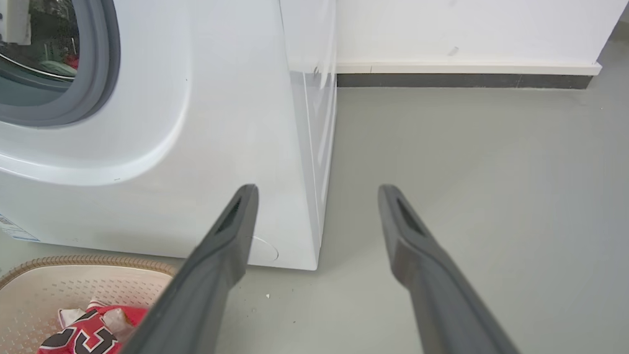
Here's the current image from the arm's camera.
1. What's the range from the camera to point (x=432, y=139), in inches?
Point (x=432, y=139) sits about 28.4 inches away.
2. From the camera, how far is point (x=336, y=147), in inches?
28.7 inches.
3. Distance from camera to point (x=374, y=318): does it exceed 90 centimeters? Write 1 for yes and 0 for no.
0
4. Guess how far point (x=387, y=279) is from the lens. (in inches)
Roughly 20.0 inches from the viewpoint.
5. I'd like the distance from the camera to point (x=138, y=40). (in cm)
I'd say 24.5 centimeters.
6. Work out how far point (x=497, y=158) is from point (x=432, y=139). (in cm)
Straight line: 14.3 centimeters.
